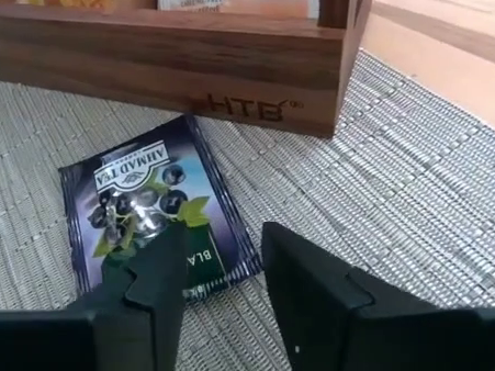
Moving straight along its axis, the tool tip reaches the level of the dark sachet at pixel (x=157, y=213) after 2.7 centimeters.
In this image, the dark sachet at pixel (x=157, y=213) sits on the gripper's left.
